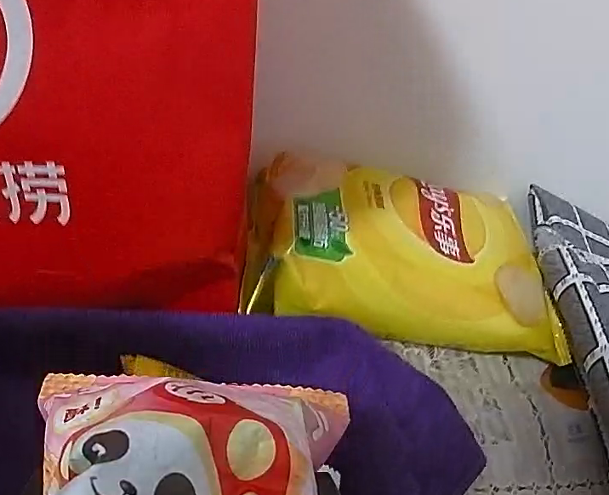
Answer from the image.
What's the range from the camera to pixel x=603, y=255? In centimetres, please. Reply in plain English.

The camera sees pixel x=603, y=255 at a depth of 32.7 cm.

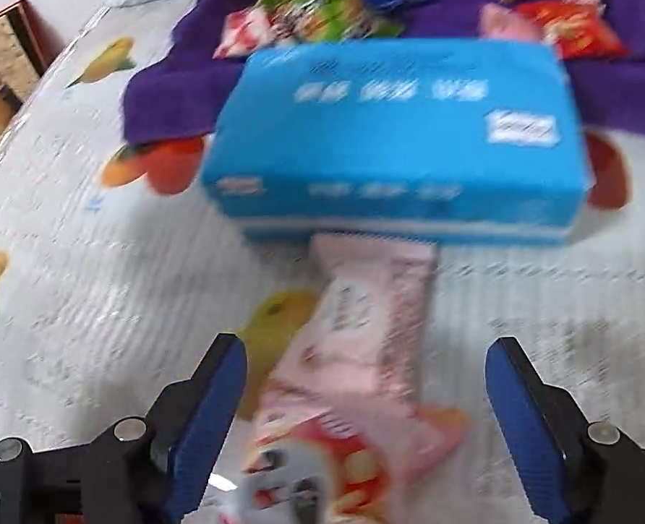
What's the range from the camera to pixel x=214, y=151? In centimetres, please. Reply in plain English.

The camera sees pixel x=214, y=151 at a depth of 18.1 cm.

